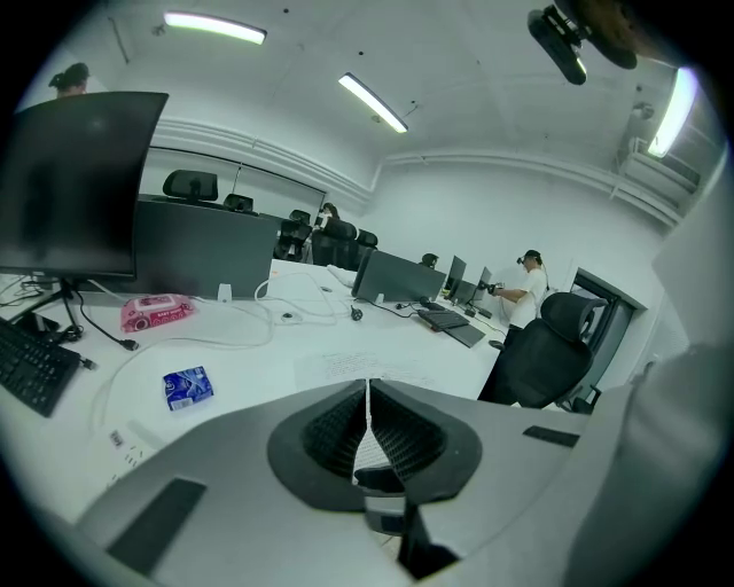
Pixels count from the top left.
Give me the range from the camera to point (310, 232). I need it in centimeters.
Looks like 275.5 centimeters.
Which object lies further away from the lens, point (377, 421) or point (504, 159)?
My answer is point (504, 159).
Kindly provide the distance between point (241, 322) and point (504, 159). I need it in centimeters.
Approximately 323.9 centimeters.
Would point (241, 322) be more than 90 centimeters from the camera in this shot? Return a boolean.
False
distance from camera to point (287, 373)? I need it in centimeters.
I'd estimate 30.2 centimeters.
i need the depth for point (396, 194)
I need it in centimeters.
About 323.9 centimeters.
